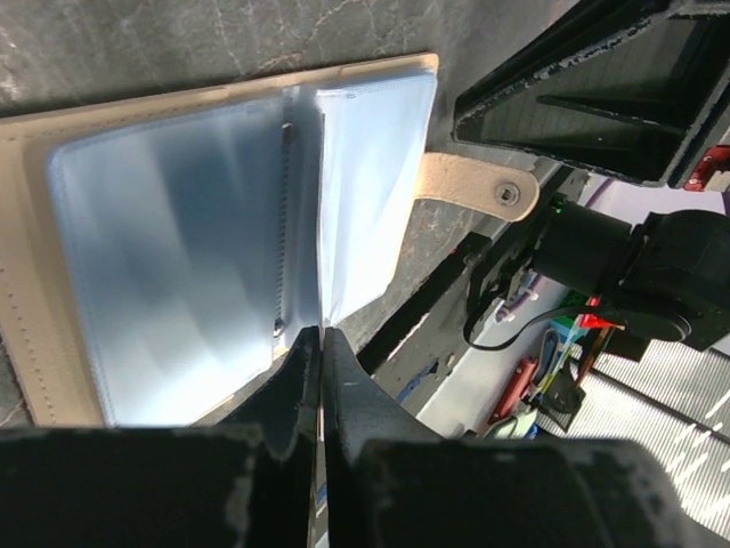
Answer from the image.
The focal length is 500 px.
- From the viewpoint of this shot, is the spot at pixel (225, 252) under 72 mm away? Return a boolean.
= False
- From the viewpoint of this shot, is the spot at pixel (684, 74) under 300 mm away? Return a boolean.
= True
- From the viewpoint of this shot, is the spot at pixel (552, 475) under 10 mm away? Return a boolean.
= False
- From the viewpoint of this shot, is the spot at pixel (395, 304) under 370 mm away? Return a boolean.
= True
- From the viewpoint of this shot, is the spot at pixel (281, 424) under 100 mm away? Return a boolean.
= True
